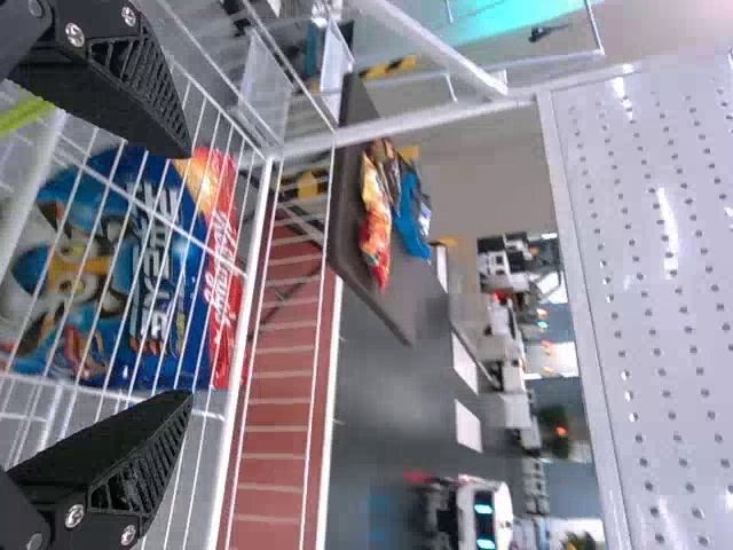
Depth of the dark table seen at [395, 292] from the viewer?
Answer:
Around 161.1cm.
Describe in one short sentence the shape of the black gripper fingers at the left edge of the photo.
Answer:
The fingers are wedge-shaped, tapering towards their tips.
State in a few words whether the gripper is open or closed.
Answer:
Open, with the fingers apart
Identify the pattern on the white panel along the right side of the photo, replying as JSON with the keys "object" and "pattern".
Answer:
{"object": "white panel", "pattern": "rows of small round holes"}
